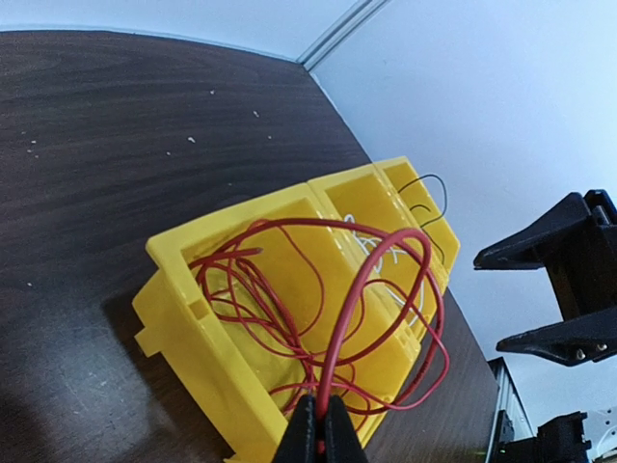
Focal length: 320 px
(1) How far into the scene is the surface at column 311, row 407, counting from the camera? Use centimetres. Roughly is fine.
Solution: About 8 cm.
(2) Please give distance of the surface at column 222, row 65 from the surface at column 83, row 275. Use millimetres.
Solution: About 311 mm.
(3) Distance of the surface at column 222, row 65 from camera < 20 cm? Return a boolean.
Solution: False
